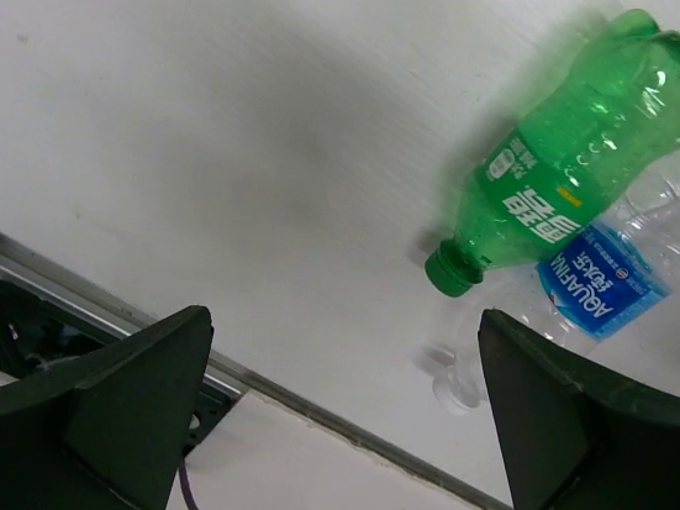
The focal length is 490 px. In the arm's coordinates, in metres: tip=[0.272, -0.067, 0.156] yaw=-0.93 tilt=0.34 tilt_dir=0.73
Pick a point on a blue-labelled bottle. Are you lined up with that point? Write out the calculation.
Blue-labelled bottle: at (616, 277)
Spot straight below the gripper: (360, 158)
Error right in the image ≈ 0.128 m
Error up in the image ≈ -0.037 m
Image right, in the arm's axes = (cos(yaw), sin(yaw)) = (cos(-0.93), sin(-0.93)) = (0.598, -0.802)
Image up, in the arm's axes = (-sin(yaw), cos(yaw)) = (0.802, 0.598)
Move = error right × image right + error up × image up = 0.128 × (0.598, -0.802) + (-0.037) × (0.802, 0.598) = (0.047, -0.125) m
Target = tip + move = (0.272, -0.067) + (0.047, -0.125) = (0.319, -0.192) m
Length of the move = √(0.047² + (-0.125)²) = 0.134 m
Lined up (within 0.02 m)? 0.134 ≥ 0.02, so no
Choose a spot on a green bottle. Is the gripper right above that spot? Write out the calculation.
Green bottle: at (579, 161)
Spot straight below the gripper: (360, 158)
Error right in the image ≈ 0.098 m
Error up in the image ≈ 0.021 m
Image right, in the arm's axes = (cos(yaw), sin(yaw)) = (cos(-0.93), sin(-0.93)) = (0.598, -0.802)
Image up, in the arm's axes = (-sin(yaw), cos(yaw)) = (0.802, 0.598)
Move = error right × image right + error up × image up = 0.098 × (0.598, -0.802) + 0.021 × (0.802, 0.598) = (0.075, -0.066) m
Target = tip + move = (0.272, -0.067) + (0.075, -0.066) = (0.347, -0.133) m
Length of the move = √(0.075² + (-0.066)²) = 0.100 m
Lined up (within 0.02 m)? 0.100 ≥ 0.02, so no
